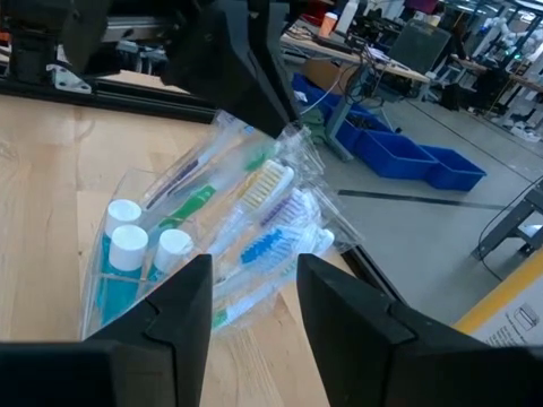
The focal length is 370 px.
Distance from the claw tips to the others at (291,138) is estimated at 4.4 in.
